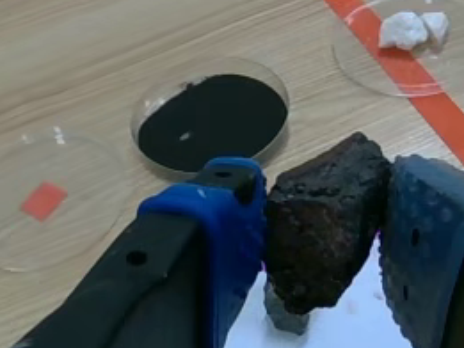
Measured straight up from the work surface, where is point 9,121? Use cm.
Its height is 0.0 centimeters.
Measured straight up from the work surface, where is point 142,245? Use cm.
It's 19.3 centimeters up.
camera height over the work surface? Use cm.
The camera is at 28.0 centimeters.
